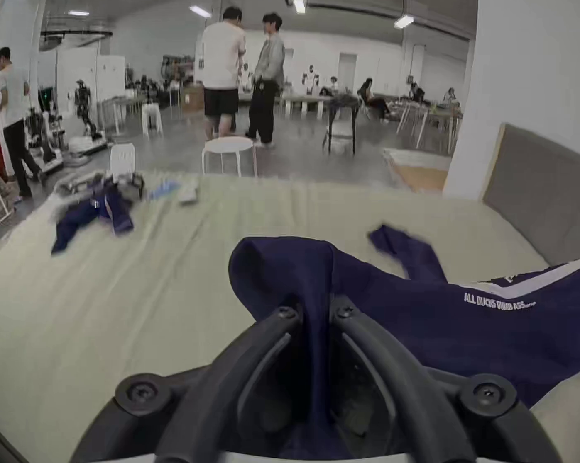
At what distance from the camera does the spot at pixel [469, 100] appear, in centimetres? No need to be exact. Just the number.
95
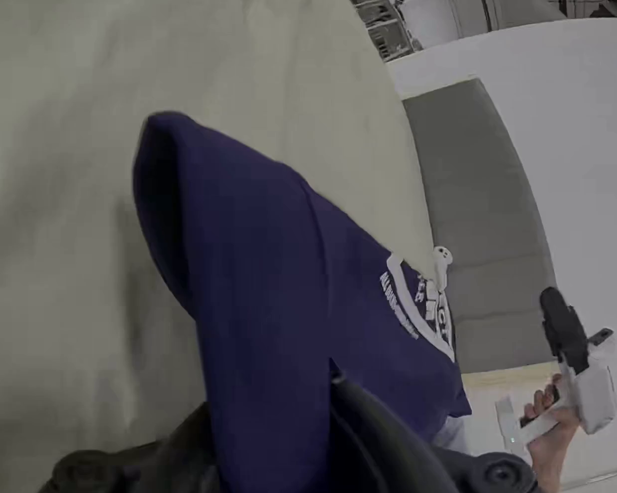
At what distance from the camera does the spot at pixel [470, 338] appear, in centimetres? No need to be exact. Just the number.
71
